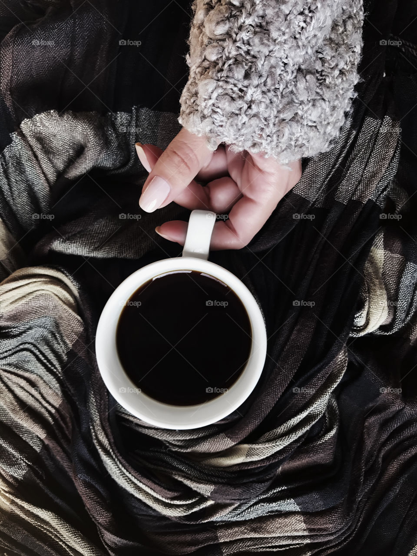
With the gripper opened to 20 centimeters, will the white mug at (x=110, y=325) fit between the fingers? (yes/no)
yes
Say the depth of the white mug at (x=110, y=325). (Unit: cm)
31.2 centimeters
